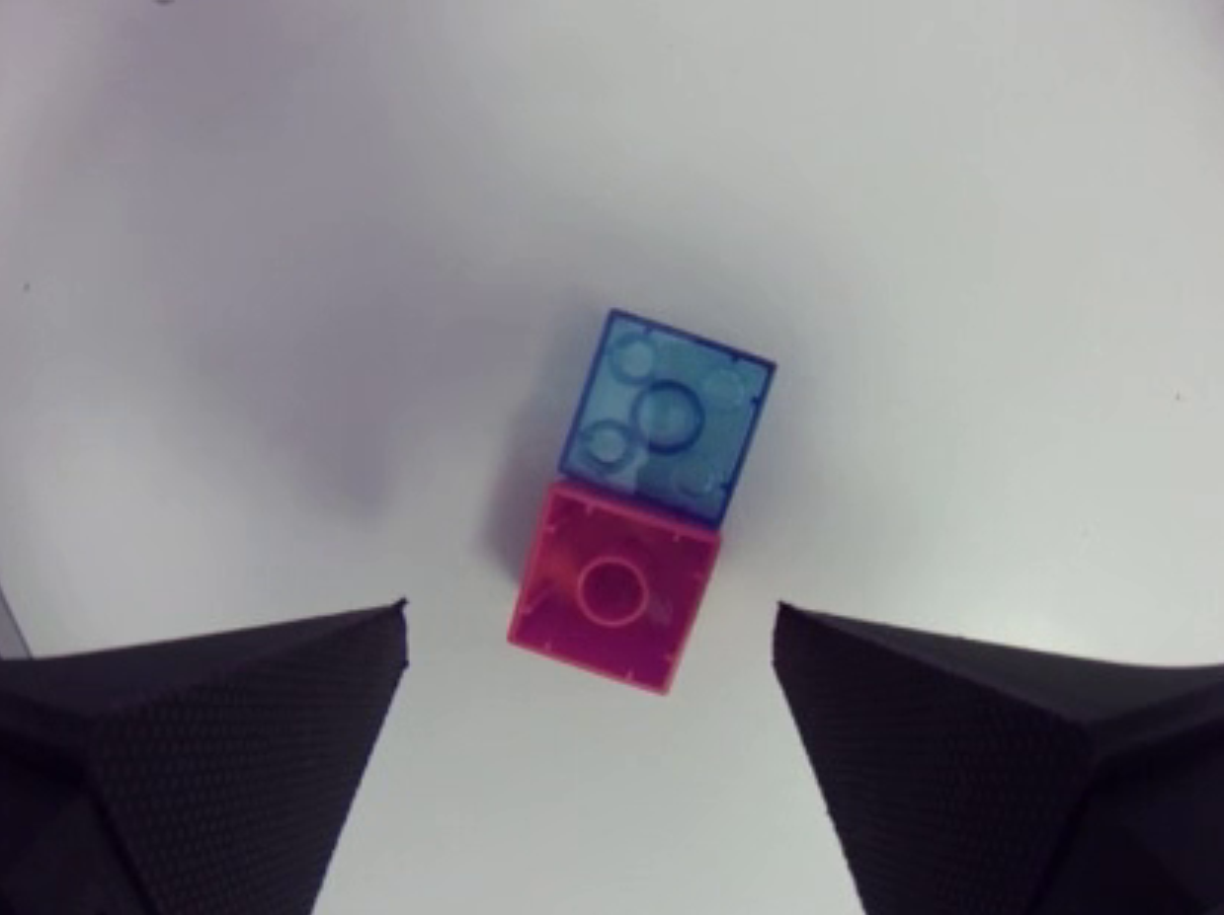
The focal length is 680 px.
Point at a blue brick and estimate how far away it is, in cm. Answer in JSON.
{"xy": [662, 433], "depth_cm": 11.8}
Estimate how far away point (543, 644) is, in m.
0.120
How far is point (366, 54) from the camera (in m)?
0.142
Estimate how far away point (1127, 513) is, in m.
0.120
